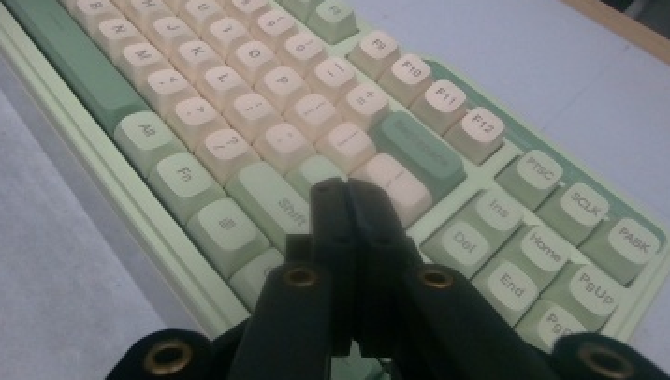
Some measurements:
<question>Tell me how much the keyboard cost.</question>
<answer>I can't tell what the keyboard cost from the photo.</answer>
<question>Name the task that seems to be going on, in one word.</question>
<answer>Typing</answer>
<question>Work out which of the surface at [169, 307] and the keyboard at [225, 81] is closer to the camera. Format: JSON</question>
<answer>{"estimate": "surface at [169, 307]"}</answer>
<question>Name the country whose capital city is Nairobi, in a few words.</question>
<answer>Kenya</answer>
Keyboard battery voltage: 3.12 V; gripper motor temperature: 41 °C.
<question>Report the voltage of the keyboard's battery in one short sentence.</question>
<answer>The keyboard's battery voltage is 3.12 V.</answer>
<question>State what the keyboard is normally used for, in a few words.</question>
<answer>Entering text into a computer</answer>
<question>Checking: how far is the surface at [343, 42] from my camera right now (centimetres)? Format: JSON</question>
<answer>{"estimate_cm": 18.9}</answer>
